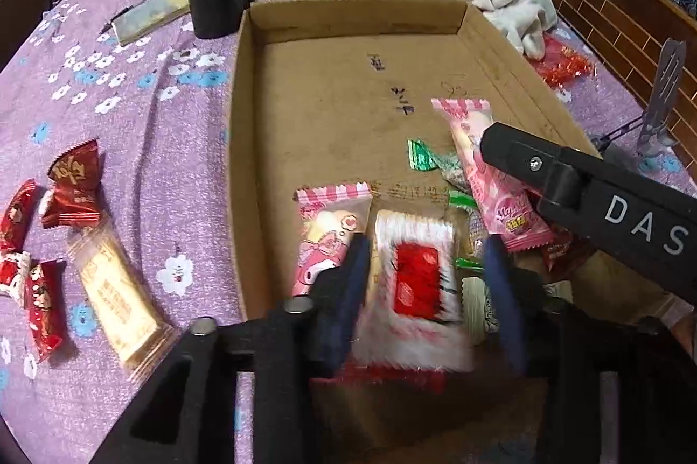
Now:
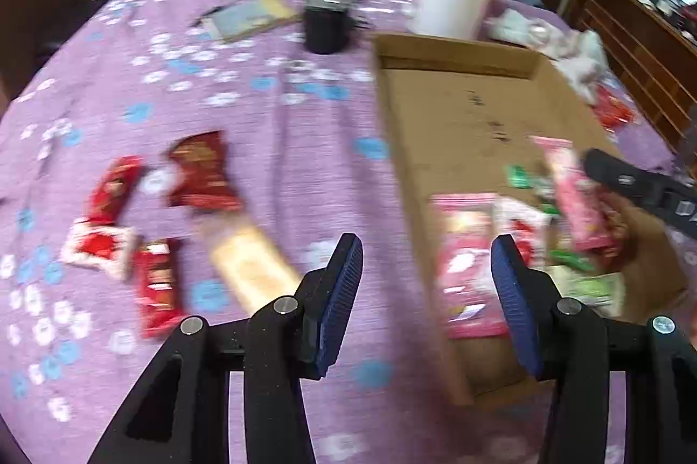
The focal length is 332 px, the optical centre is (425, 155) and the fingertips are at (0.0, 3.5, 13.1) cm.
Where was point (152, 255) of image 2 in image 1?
[33, 281]
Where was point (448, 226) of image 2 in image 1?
[307, 233]
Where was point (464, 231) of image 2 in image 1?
[323, 239]
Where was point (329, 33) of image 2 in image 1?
[216, 14]
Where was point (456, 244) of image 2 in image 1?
[313, 257]
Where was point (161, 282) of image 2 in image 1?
[39, 307]
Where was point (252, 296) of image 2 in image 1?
[110, 321]
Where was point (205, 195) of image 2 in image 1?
[73, 213]
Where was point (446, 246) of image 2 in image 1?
[301, 261]
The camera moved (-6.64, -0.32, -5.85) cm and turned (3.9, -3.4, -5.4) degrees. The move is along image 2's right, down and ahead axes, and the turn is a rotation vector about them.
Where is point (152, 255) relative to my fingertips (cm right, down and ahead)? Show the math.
Same point in image 1: (33, 281)
Lens distortion: too large to triangulate
Depth by eye ≈ 13.9 cm
Right of the camera ≈ -16.1 cm
Down from the camera ≈ 5.9 cm
Offset = (right, down, depth) - fingertips = (-16.1, 5.9, 13.9) - (0.0, 3.5, 13.1) = (-16.1, 2.4, 0.8) cm
Between the fingers? no
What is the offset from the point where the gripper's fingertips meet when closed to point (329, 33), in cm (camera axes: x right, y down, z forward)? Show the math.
Same point in image 1: (216, 14)
Lens distortion: too large to triangulate
Depth by eye ≈ 31.9 cm
Right of the camera ≈ -10.1 cm
Down from the camera ≈ -12.7 cm
Offset = (right, down, depth) - fingertips = (-10.1, -12.7, 31.9) - (0.0, 3.5, 13.1) = (-10.1, -16.2, 18.8) cm
Between the fingers? no
